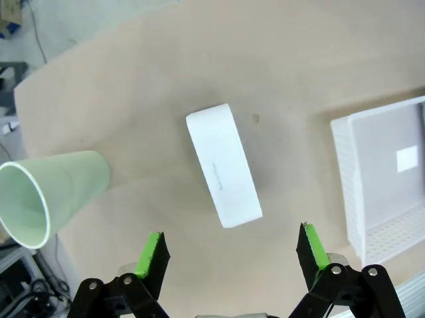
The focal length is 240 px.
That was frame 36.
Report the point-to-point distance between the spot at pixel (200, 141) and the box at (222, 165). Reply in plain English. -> Estimated: 0.034 m.
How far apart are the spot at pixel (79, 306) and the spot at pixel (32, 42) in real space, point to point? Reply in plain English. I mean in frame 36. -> That's roughly 1.783 m.
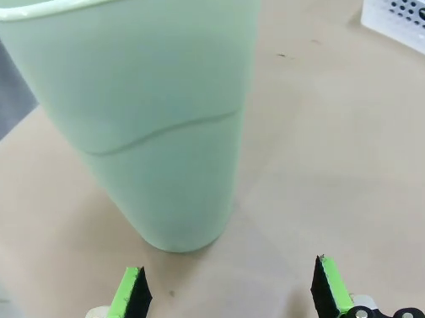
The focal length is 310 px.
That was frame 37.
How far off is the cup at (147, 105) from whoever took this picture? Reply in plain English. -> It's 0.085 m away.
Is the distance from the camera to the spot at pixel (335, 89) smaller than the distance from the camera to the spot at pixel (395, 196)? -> no
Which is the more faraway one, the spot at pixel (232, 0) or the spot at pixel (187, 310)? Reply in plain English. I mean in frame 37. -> The spot at pixel (187, 310) sits farther back.
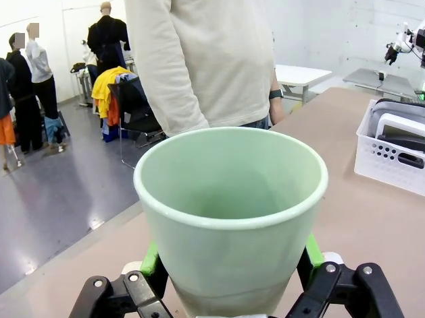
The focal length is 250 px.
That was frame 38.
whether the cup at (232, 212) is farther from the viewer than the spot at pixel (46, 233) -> no
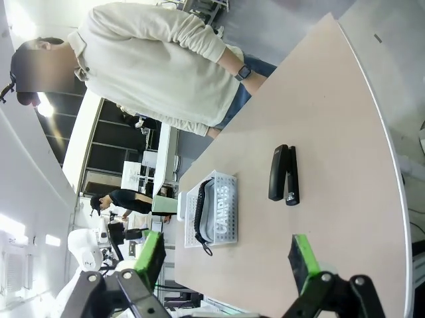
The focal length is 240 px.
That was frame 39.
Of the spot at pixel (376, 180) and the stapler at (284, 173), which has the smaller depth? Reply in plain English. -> The spot at pixel (376, 180) sits closer.
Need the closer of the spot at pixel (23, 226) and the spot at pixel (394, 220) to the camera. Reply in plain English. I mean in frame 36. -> I'd say the spot at pixel (23, 226).
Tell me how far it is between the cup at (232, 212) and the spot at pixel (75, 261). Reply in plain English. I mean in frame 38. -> roughly 0.231 m
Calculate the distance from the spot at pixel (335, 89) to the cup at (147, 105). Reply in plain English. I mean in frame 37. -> Straight line: 0.235 m.
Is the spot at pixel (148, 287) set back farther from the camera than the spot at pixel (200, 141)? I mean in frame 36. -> no
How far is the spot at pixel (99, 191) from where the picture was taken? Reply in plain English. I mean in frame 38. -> 1.847 m from the camera.
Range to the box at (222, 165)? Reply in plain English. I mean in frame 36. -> The depth is 0.247 m.
